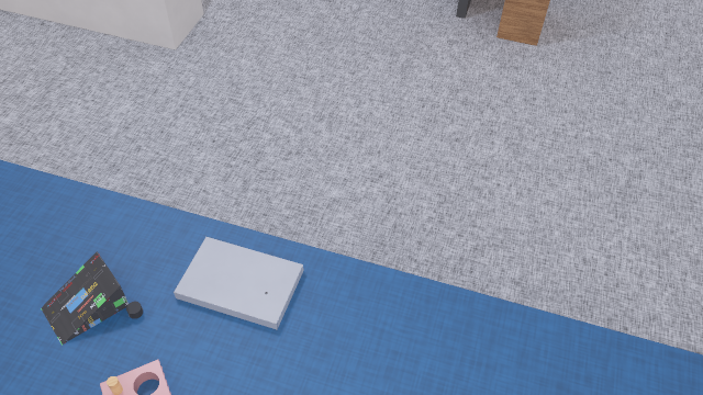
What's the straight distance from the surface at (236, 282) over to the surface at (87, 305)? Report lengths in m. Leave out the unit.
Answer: 0.18
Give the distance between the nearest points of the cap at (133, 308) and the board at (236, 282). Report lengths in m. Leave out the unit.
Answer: 0.04
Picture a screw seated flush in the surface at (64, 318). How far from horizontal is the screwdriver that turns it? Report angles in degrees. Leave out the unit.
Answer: 62
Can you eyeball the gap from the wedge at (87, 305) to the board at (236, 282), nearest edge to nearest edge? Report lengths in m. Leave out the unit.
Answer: 0.06
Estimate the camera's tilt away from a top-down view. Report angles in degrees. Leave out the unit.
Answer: 40
